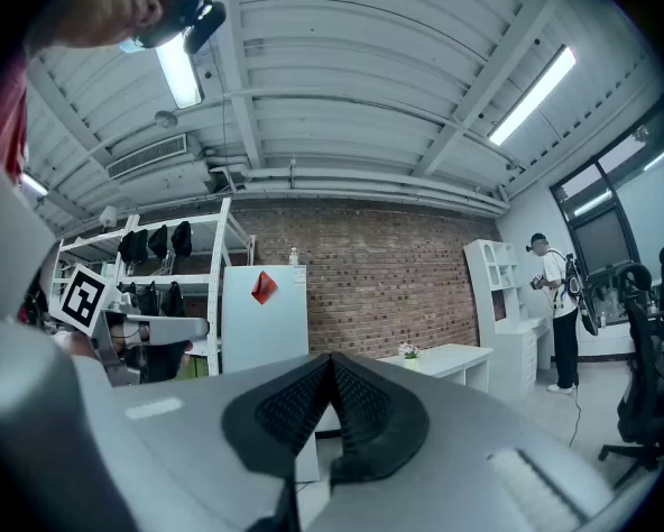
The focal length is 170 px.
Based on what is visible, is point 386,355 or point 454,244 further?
point 454,244

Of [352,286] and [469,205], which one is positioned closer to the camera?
[352,286]

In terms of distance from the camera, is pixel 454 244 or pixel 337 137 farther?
pixel 454 244

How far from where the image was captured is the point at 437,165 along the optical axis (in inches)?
62.24

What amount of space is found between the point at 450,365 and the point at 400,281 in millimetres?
951

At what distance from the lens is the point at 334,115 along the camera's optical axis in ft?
4.179

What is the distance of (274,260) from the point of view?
5.383ft

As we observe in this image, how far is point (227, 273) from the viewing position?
945 mm

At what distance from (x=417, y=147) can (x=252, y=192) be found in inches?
74.80

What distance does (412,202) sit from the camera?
2.085 m

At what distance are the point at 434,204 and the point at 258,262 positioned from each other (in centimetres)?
237.4

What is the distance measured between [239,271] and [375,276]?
127.0cm

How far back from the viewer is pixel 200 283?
34.55 inches

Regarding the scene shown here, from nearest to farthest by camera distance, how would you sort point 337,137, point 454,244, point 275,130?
1. point 275,130
2. point 337,137
3. point 454,244

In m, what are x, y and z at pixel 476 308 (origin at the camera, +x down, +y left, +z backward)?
(0.533, -1.874, -1.776)

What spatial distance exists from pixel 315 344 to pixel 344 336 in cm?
28.2

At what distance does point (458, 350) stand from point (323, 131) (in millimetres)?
2487

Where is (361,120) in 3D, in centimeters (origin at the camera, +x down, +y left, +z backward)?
(-139.4, -28.4, -133.3)

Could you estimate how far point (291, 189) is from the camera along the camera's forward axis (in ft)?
5.447

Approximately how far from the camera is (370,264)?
175.4 cm

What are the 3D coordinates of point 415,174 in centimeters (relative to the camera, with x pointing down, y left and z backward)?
(-117.5, -106.5, -190.1)

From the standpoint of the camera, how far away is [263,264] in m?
1.618

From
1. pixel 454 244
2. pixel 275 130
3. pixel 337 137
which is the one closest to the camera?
pixel 275 130
